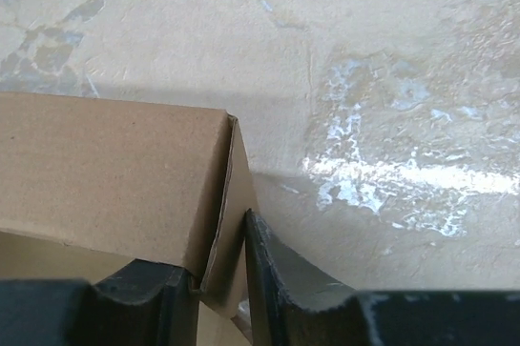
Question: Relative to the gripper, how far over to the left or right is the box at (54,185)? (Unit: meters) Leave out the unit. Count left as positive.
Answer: 0.048

